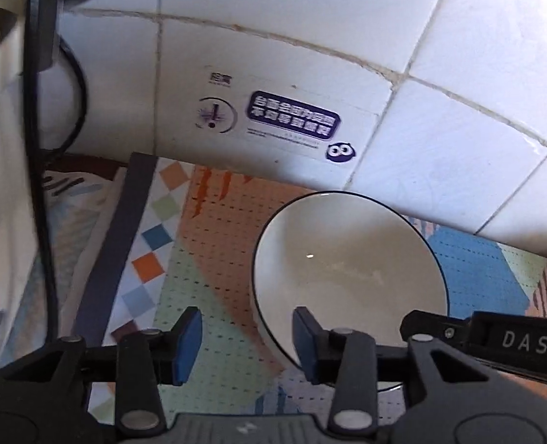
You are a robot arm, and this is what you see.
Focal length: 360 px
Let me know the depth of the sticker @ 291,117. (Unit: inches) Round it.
10 inches
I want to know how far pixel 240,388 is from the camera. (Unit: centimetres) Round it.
20 centimetres
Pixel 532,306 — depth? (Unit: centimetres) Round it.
29 centimetres
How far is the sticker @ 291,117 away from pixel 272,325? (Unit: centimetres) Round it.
14 centimetres
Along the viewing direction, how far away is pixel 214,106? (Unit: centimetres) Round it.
24 centimetres
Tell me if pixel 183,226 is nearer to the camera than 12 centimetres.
nope
